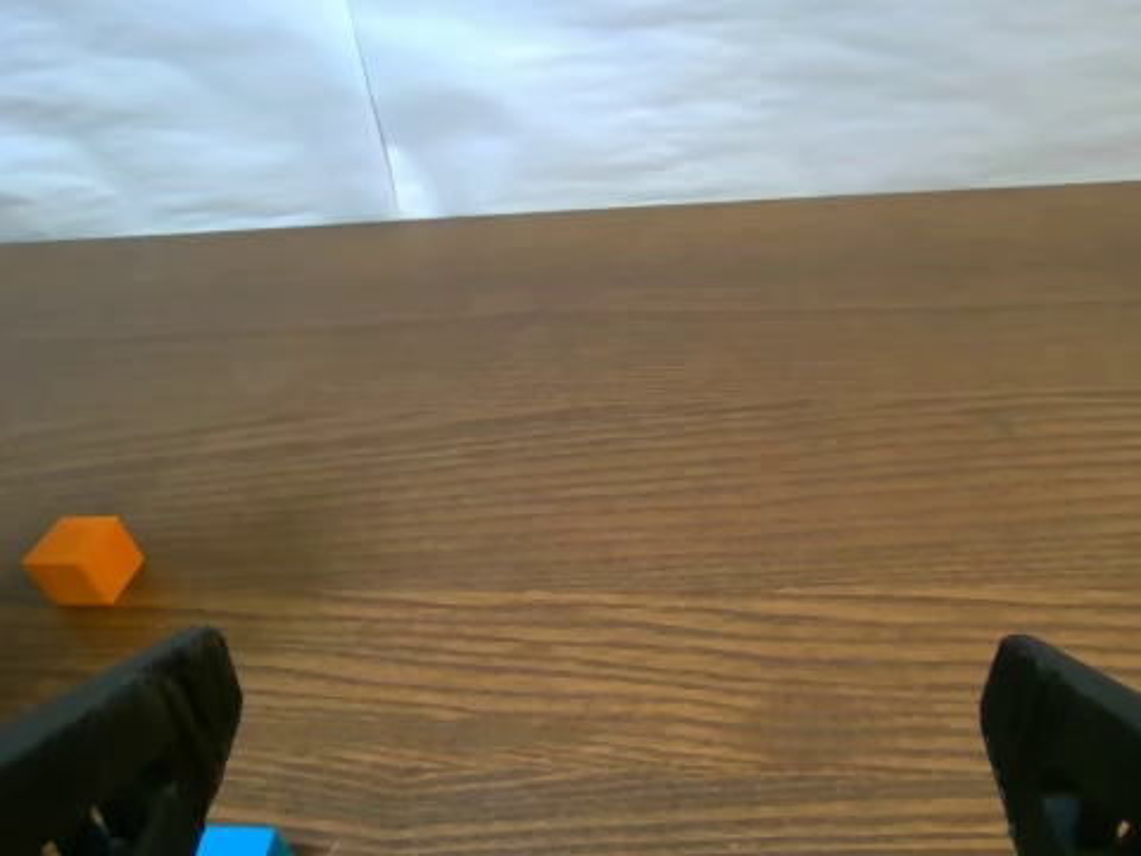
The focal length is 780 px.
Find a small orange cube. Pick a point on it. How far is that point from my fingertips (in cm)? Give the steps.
Where the fingertips would meet: at (607, 675), depth: about 9.9 cm
Small orange cube: at (82, 559), depth: about 30.8 cm
Forward = object depth - fingertip depth = 30.8 - 9.9 = 20.9 cm
Right of the fingertips: about -20.9 cm
Down from the fingertips: about 1.9 cm
Distance = sqrt(forward^2 + right^2 + down^2) = sqrt(20.9^2 + (-20.9)^2 + 1.9^2) = 29.6 cm
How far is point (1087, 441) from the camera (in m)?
0.347
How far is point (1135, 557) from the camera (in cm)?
29.3
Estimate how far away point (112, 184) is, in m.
0.628
